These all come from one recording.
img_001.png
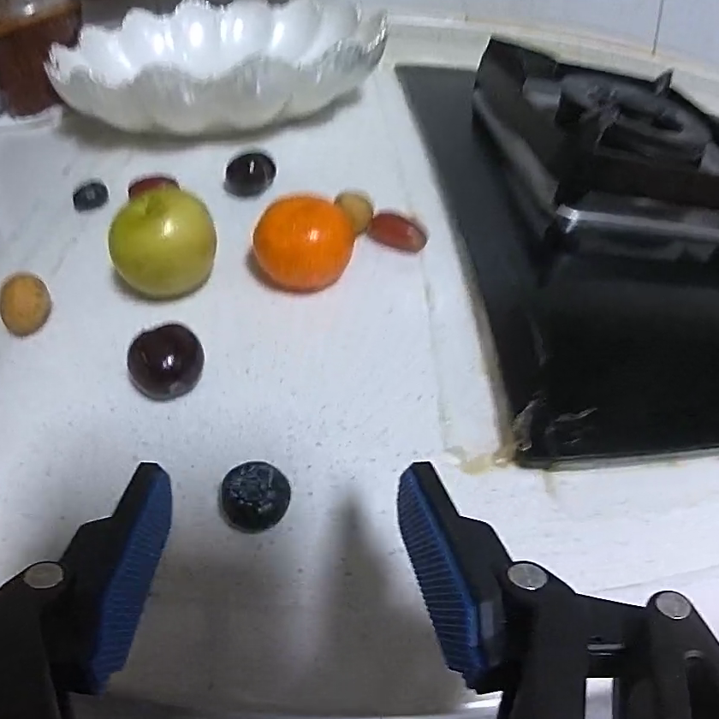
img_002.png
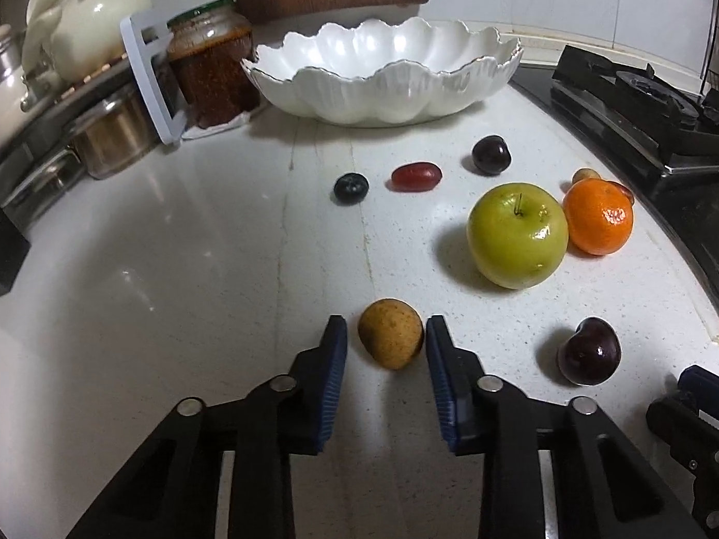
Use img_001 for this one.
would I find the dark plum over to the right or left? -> left
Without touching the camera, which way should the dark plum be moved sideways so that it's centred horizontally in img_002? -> left
